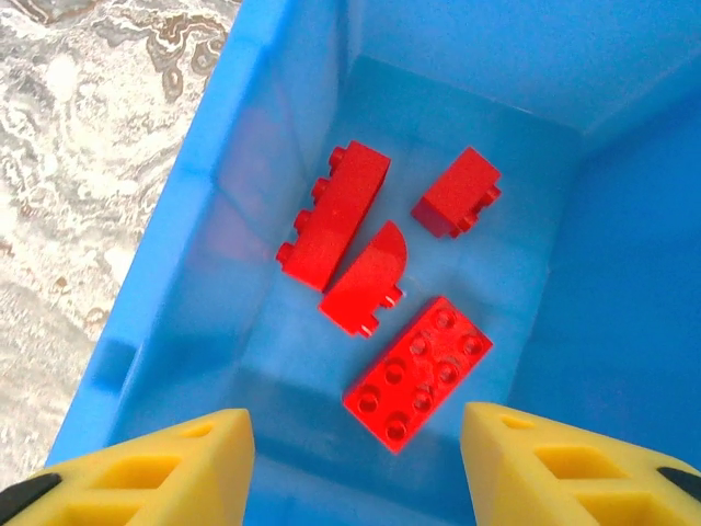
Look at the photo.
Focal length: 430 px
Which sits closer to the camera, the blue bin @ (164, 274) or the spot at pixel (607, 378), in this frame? Closer: the blue bin @ (164, 274)
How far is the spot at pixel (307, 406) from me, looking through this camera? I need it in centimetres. The camera is 19.9cm from the spot at pixel (307, 406).
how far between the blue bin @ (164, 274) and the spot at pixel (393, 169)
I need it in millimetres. Roughly 142mm in a straight line.
